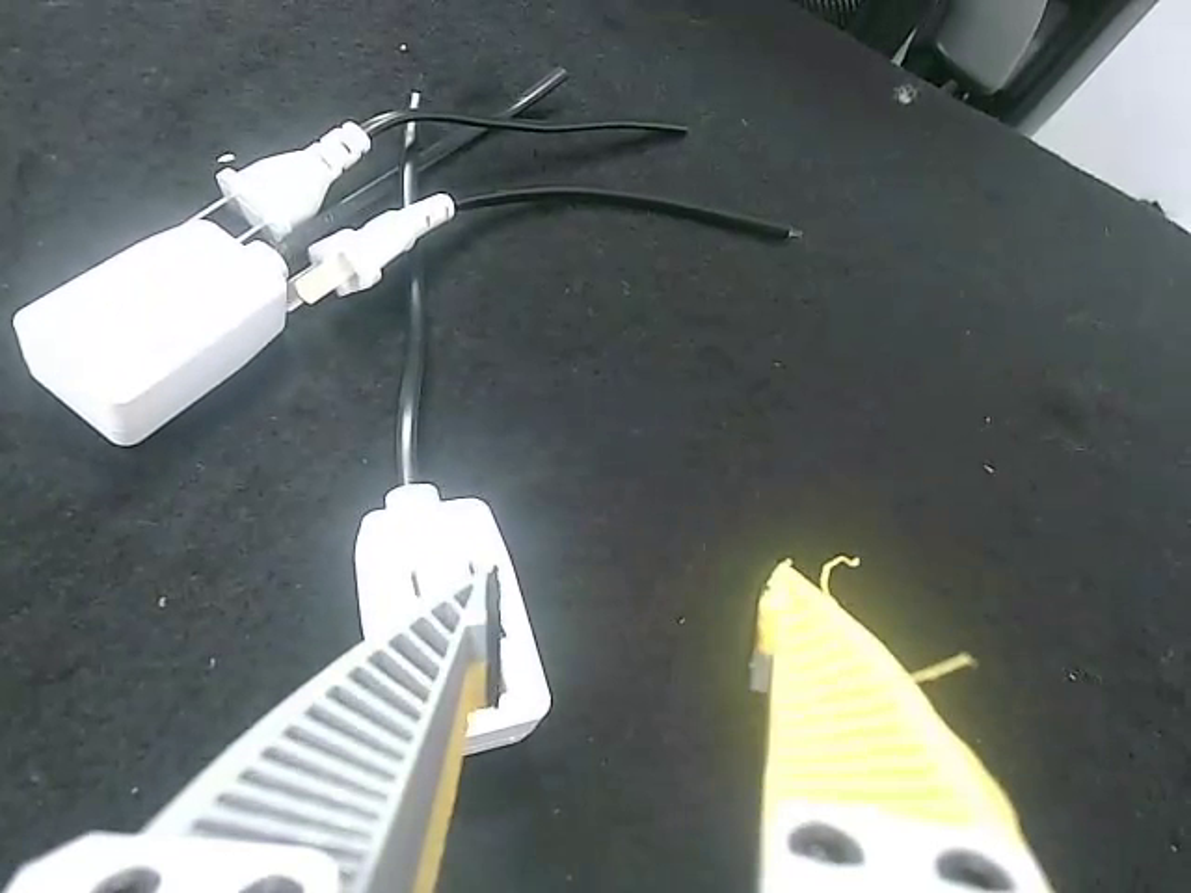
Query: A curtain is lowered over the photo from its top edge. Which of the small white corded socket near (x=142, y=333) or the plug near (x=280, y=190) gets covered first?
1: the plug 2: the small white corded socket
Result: 1
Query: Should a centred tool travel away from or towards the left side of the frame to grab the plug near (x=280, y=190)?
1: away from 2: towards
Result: 2
